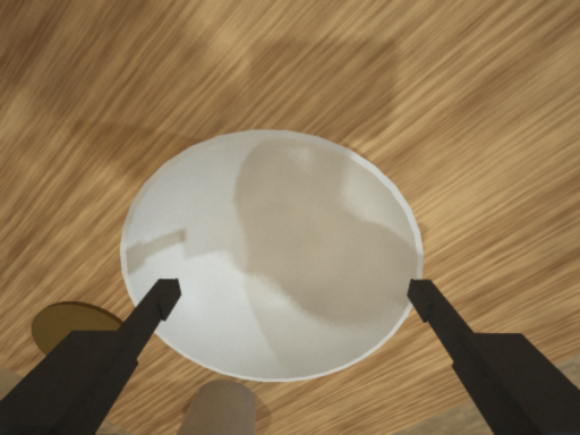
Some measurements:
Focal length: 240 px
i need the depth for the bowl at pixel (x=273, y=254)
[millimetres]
179 millimetres
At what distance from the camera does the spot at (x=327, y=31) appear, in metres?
0.129 metres
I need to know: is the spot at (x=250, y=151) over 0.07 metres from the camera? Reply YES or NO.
YES
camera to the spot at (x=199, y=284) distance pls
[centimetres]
17.5 centimetres
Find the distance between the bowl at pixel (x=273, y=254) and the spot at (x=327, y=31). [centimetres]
13.9 centimetres
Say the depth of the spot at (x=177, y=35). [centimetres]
13.0 centimetres
